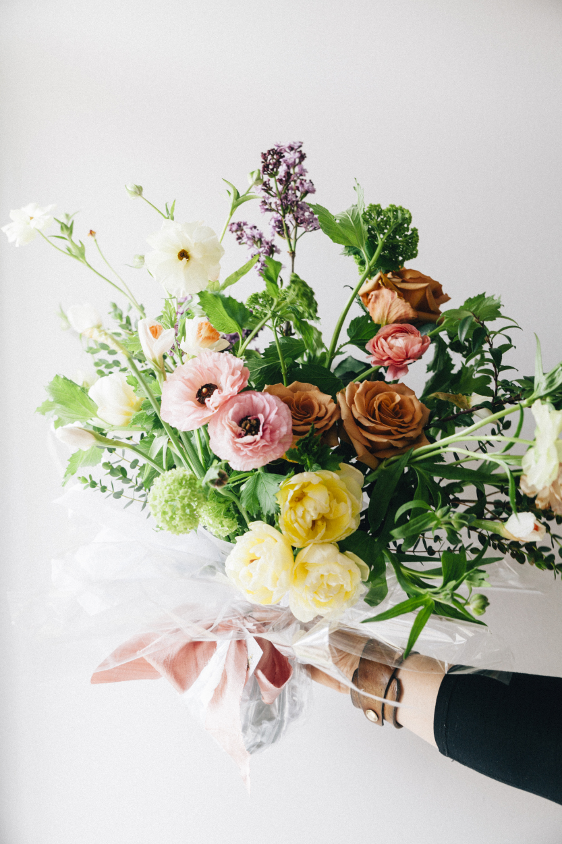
Please, the length of the brown rose bloom at (x=410, y=292)? No need to be exact. -> 7 cm
Measure the width of the lilac flower cluster at (x=287, y=191) from the image. No need to be exact. -> 4 cm
Which one is more in the foreground, the green stem at (x=353, y=298) or the leather bracelet at (x=377, y=682)? -> The green stem
How far back from the lens is the lilac flower cluster at (x=287, y=191)? No need to be exact. -> 52 cm
Work out how far the pink ribbon at (x=189, y=668) is from the camera's viewpoint. No need to be exact. -> 54 cm
